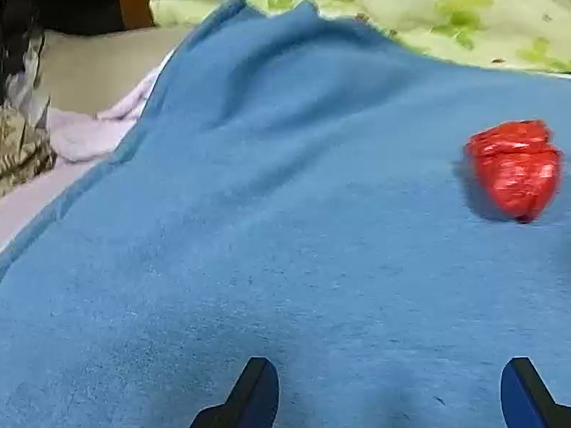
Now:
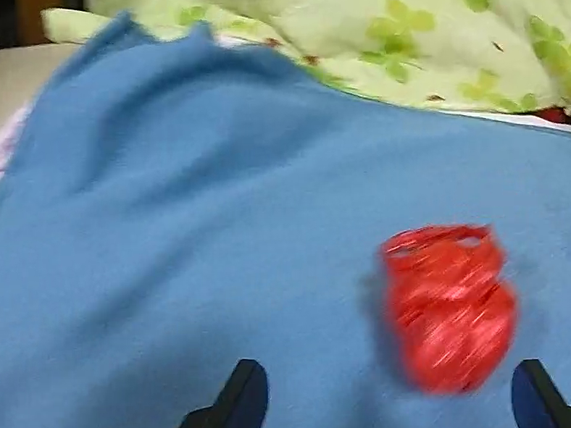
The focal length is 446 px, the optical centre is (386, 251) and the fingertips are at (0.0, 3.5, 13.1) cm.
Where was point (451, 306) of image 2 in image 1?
[517, 152]
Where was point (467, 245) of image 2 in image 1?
[527, 126]
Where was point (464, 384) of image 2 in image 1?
[530, 206]
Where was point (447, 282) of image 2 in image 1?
[513, 140]
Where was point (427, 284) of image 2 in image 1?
[499, 142]
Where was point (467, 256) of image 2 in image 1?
[528, 129]
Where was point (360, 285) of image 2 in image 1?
[452, 164]
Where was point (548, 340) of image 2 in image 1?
out of view
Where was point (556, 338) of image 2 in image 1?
out of view
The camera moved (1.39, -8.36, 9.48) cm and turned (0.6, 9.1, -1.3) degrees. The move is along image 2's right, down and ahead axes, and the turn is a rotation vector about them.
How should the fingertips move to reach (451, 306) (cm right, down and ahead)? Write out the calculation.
Same point in image 1: (517, 152)
Lens distortion: small
Without the rotation = (517, 152) rotated by (-0.6, -9.1, 1.3) degrees = (445, 162)
Disparity in y = 162 − 306 = -144 px
Pixels from centre = 162 − 251 = -89 px
Depth = (focal length × move down − pixels from centre × move ahead) / disparity = (446 × (-8.36) − (-89) × 9.48) / (-144) = (-3728.56 − (-843.72)) / (-144) = -2884.84 / (-144) = 20.0 cm
Right of the camera = (x − centre x) × depth / focal length = (451 − 386) × 20.0 / 446 = 2.9 cm
Down from the camera = (y − centre y) × depth / focal length = (306 − 251) × 20.0 / 446 = 2.5 cm
From the fingertips = (right, down, depth) − fingertips = (2.9, 2.5, 20.0) − (0.0, 3.5, 13.1) = (2.9, -1.0, 6.9) cm
Between the fingers? no
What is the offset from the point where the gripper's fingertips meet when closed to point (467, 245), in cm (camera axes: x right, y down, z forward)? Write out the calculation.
Same point in image 1: (527, 126)
Lens distortion: too large to triangulate
Estimated depth ≈ 23.8 cm
Right of the camera = (x − centre x) × depth / focal length = (467 − 386) × 23.8 / 446 = 4.3 cm
Down from the camera = (y − centre y) × depth / focal length = (245 − 251) × 23.8 / 446 = -0.3 cm
From the fingertips = (right, down, depth) − fingertips = (4.3, -0.3, 23.8) − (0.0, 3.5, 13.1) = (4.3, -3.8, 10.7) cm
Between the fingers? no
